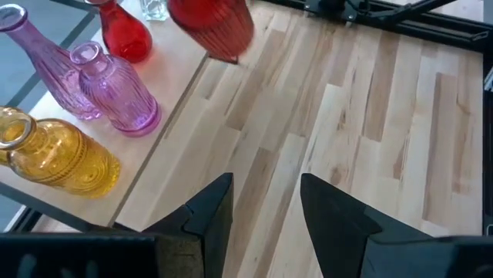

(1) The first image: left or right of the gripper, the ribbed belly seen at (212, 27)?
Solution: left
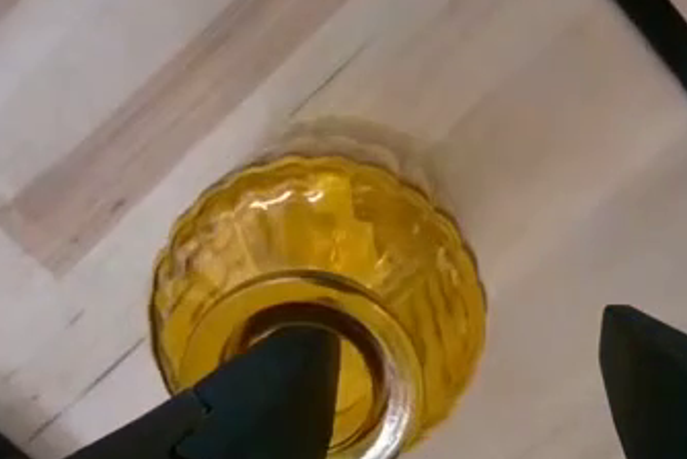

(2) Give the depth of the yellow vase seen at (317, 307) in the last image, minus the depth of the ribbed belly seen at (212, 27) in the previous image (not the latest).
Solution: -3.6 inches
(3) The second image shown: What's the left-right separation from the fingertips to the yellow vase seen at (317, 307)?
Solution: left 1.1 inches
